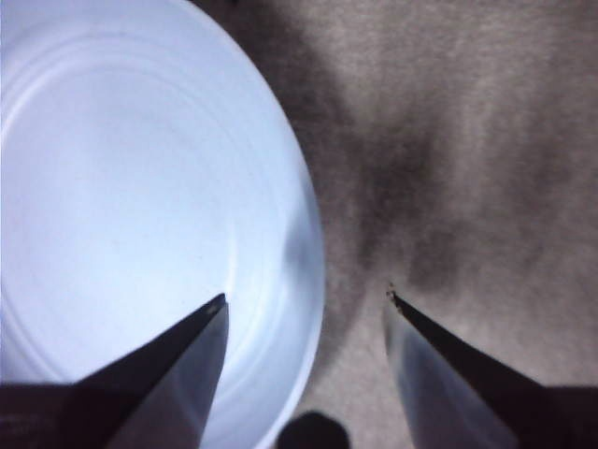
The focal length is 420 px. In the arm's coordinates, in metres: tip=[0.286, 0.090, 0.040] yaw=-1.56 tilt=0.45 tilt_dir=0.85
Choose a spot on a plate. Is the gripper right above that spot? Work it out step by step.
Plate: pixel (159, 192)
Spot straight below the gripper: (324, 311)
Offset right in the image ≈ -0.077 m
Offset up in the image ≈ 0.037 m
Image right, in the arm's axes = (cos(yaw), sin(yaw)) = (cos(-1.56), sin(-1.56)) = (0.011, -1.000)
Image up, in the arm's axes = (-sin(yaw), cos(yaw)) = (1.000, 0.011)
Move = offset right · image right + offset up · image up = -0.077 · (0.011, -1.000) + 0.037 · (1.000, 0.011) = (0.036, 0.077) m
Target = tip + move = (0.286, 0.090) + (0.036, 0.077) = (0.322, 0.167) m
Length of the move = √(0.036² + 0.077²) = 0.085 m
Lined up (within 0.02 m)? 0.085 ≥ 0.02, so no
